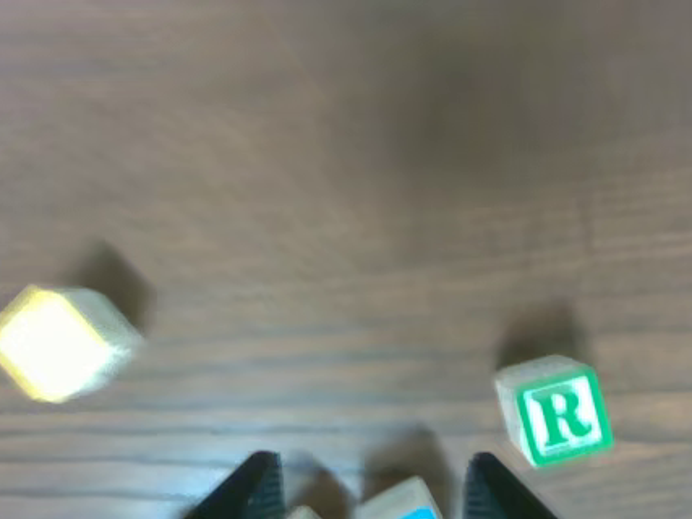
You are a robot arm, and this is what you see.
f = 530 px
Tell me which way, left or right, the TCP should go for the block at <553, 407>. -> Right.
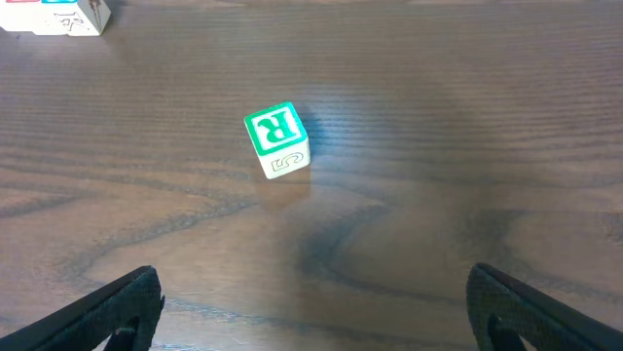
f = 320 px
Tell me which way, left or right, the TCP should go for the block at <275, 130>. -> Left.
